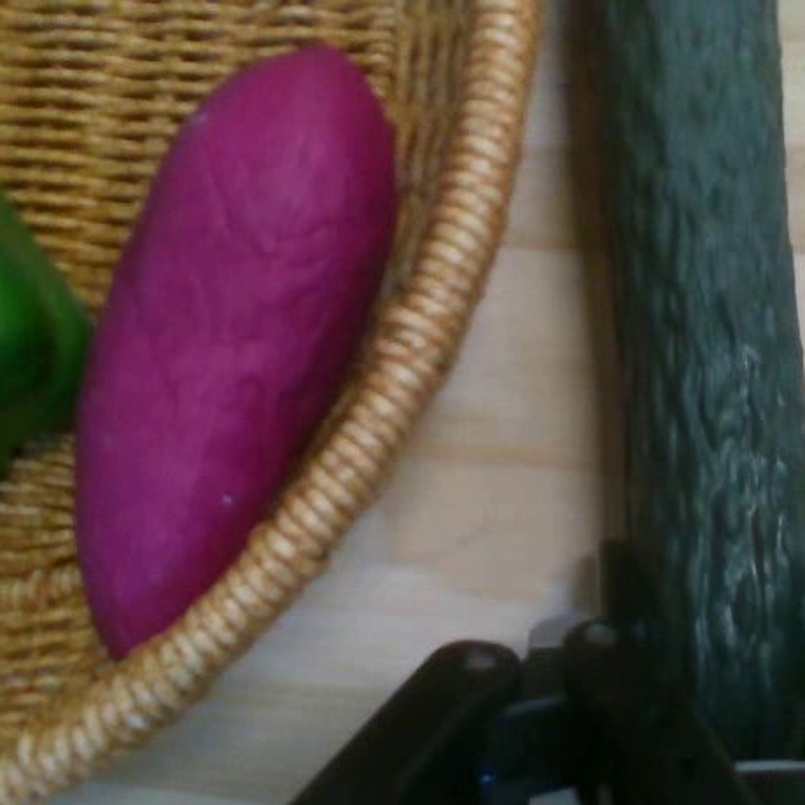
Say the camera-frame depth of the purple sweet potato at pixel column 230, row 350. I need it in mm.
185 mm
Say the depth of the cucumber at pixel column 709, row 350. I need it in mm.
167 mm
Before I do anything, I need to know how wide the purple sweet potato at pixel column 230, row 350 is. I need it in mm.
43 mm
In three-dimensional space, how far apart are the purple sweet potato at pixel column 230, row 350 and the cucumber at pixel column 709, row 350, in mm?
82 mm
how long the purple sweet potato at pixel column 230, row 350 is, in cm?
11.3 cm
